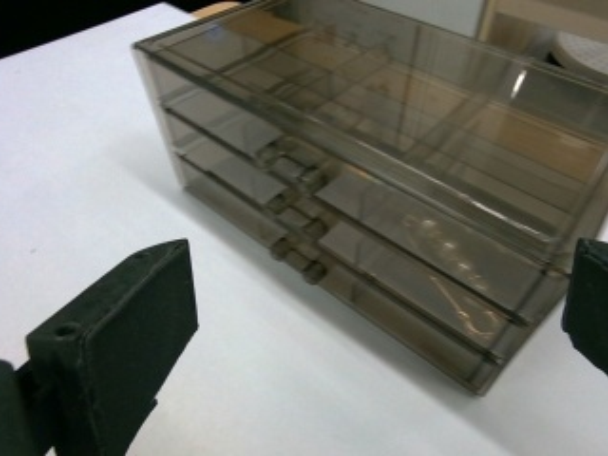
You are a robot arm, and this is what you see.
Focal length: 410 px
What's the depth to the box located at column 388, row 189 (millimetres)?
154 millimetres
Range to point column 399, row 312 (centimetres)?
20.2 centimetres
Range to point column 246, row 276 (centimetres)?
25.2 centimetres
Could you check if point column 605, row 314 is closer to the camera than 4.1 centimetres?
No
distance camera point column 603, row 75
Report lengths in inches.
53.0 inches
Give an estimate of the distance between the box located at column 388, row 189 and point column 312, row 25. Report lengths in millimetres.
177 millimetres
